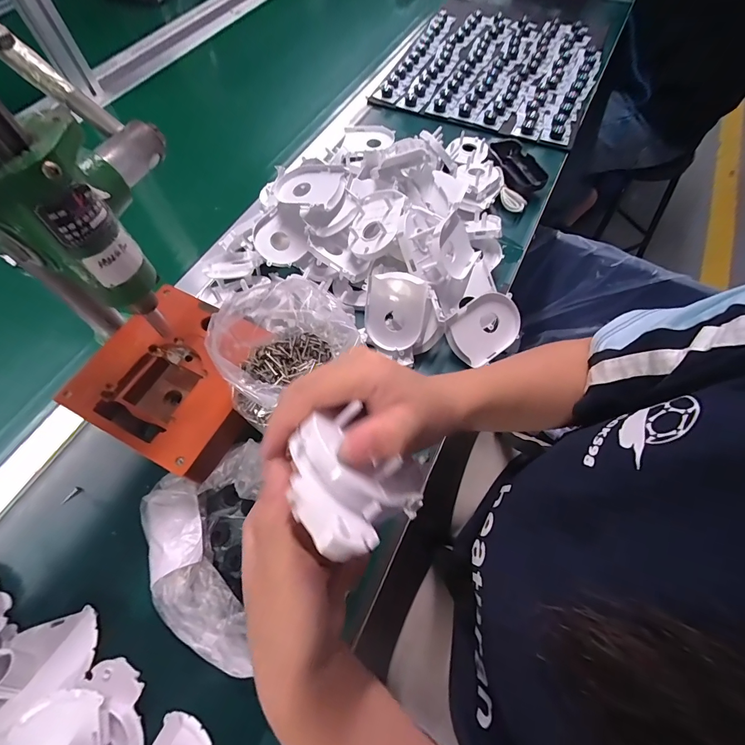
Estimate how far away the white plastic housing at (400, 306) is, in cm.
42.1
